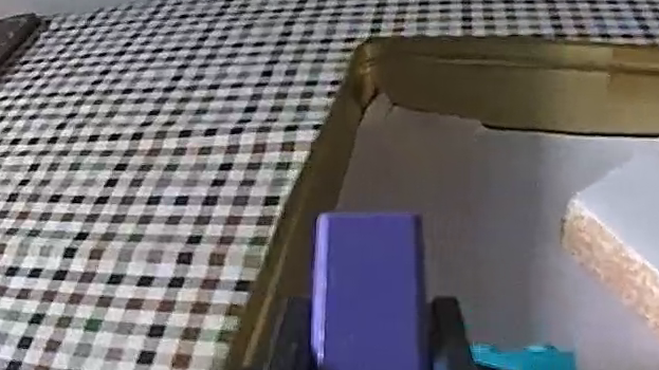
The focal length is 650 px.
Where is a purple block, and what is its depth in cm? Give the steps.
Location: (369, 311)
Edge pixels: (311, 345), (428, 343)
Size in the image = √((428 − 311)² + (345 − 343)²) = 117 px
Real size ≈ 1.9 cm
Distance = focal length × real size ÷ size in the image = 650 × 1.9 ÷ 117 = 10.6 cm
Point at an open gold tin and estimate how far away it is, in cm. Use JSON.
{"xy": [304, 195], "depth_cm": 20.4}
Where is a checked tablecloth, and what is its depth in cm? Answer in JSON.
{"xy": [18, 258], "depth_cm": 25.7}
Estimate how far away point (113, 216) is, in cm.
27.6
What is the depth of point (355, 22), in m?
0.399
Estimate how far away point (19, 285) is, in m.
0.243
